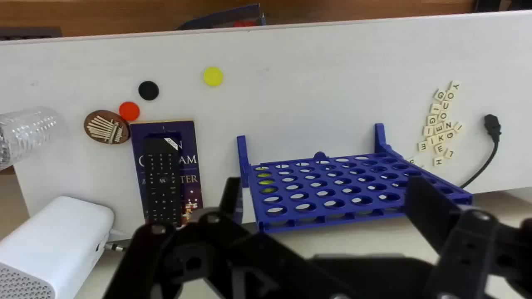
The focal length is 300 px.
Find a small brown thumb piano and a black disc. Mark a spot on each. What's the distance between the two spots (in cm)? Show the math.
Small brown thumb piano: at (106, 127), depth ≈ 50.2 cm
Black disc: at (148, 90), depth ≈ 51.2 cm
Offset across the image ≈ 9.0 cm
Depth offset = 51.2 - 50.2 = 1.0 cm
Straight-line distance = √(offset across the image² + depth offset²) = √(9.0² + 1.0²) = 9.1 cm
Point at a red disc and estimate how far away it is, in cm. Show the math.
Position in the image: (129, 110)
Edges: (118, 111), (139, 111)
Span in the image = 139 - 118 = 21 px
Actual span ≈ 3.4 cm
Distance from the camera = focal length · actual span / span in the image = 300 · 3.4 / 21 = 48.6 cm
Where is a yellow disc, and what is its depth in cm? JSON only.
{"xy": [213, 76], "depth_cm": 52.3}
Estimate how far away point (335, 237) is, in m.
0.641
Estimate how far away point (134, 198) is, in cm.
56.1
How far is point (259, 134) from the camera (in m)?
0.564
